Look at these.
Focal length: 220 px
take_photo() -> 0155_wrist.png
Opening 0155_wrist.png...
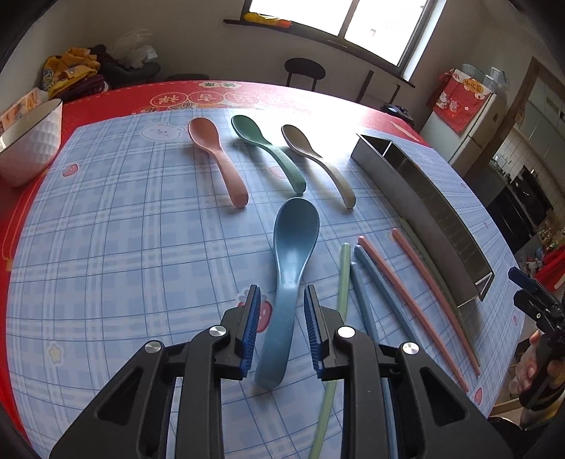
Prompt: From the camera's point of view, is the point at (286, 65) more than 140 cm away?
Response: No.

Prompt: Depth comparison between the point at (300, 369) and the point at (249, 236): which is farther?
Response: The farther one is the point at (249, 236).

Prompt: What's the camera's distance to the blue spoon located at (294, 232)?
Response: 17.1 cm or so.

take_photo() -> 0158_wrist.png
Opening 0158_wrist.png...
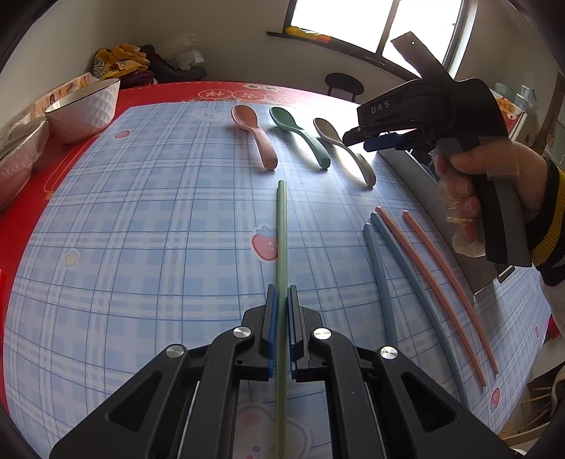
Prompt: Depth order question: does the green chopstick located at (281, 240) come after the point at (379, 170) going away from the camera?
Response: No.

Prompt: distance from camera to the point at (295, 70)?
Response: 99.6 cm, roughly.

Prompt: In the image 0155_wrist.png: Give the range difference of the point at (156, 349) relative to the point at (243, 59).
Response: Close to -82.2 cm.

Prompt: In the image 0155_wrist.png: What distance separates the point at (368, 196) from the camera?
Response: Its depth is about 26.0 cm.

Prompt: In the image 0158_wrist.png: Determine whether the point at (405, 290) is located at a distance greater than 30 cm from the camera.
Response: No.

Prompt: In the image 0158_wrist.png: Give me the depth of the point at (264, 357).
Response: It's roughly 7.0 cm from the lens.

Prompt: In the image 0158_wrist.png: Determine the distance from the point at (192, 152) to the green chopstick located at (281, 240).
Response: I'd say 14.9 cm.

